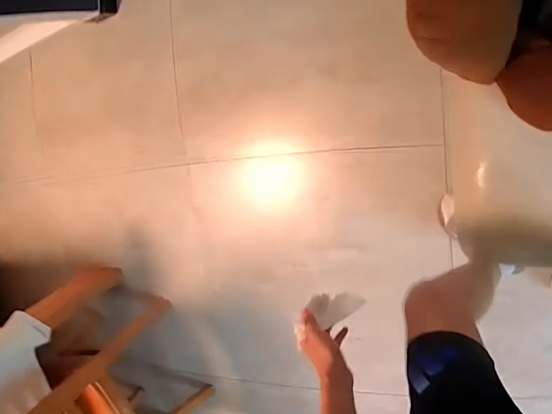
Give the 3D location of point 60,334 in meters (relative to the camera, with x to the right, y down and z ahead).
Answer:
(-0.955, 0.488, 1.858)

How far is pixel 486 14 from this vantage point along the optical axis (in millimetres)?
555

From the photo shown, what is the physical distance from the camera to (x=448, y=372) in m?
0.60

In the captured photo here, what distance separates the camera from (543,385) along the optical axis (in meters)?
1.14

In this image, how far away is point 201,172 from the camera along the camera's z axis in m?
1.50

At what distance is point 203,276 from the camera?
1.60m

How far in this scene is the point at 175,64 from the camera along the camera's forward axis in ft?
4.73

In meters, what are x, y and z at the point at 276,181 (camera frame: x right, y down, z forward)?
(0.000, -0.071, 1.368)

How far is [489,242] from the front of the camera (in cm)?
86.2

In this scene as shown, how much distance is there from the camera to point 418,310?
2.395ft

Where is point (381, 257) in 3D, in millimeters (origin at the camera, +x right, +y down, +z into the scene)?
(284, 136, 1273)

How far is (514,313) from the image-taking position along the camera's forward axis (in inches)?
43.68
